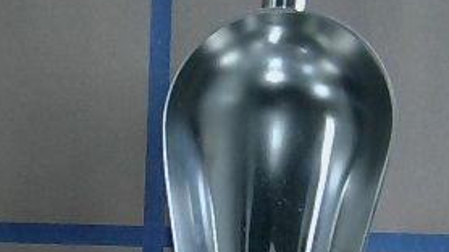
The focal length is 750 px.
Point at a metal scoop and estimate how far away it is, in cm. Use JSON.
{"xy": [276, 109], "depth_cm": 31.8}
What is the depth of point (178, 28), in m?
0.36
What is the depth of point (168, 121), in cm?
32.0
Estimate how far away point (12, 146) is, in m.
0.36
